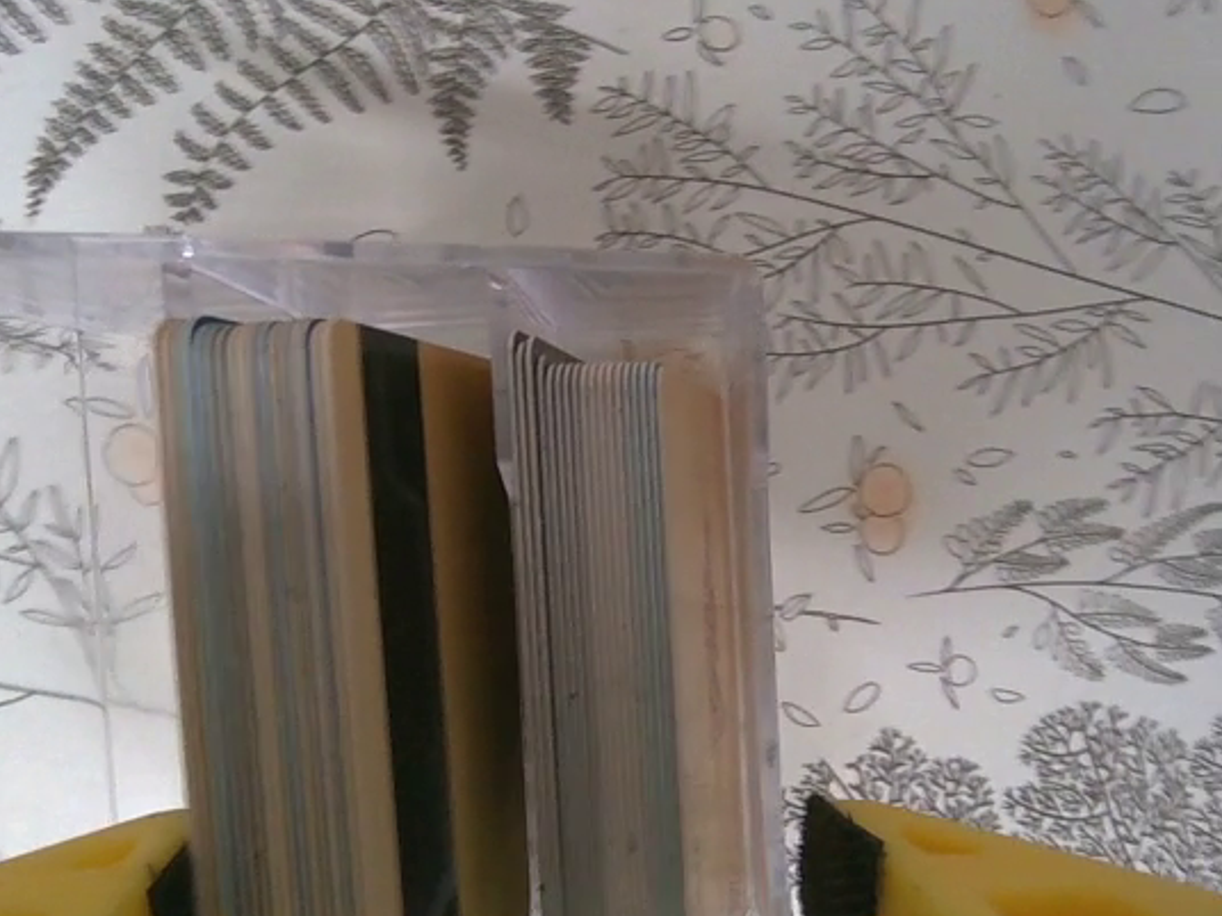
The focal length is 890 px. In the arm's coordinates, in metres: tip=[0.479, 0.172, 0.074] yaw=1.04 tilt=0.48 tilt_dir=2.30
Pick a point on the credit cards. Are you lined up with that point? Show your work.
Credit cards: at (370, 714)
Spot straight below the gripper: (519, 846)
Gap right in the picture ≈ -0.015 m
Gap up in the picture ≈ 0.018 m
Picture right, in the arm's axes = (cos(yaw), sin(yaw)) = (cos(1.04), sin(1.04)) = (0.506, 0.862)
Picture up, in the arm's axes = (-sin(yaw), cos(yaw)) = (-0.862, 0.506)
Move = gap right * picture right + gap up * picture up = -0.015 * (0.506, 0.862) + 0.018 * (-0.862, 0.506) = (-0.023, -0.004) m
New position = tip + move = (0.479, 0.172) + (-0.023, -0.004) = (0.456, 0.168) m
Length of the move = sqrt((-0.023)^2 + (-0.004)^2) = 0.023 m
Lined up (within 0.02 m)? 0.023 >= 0.02, so no
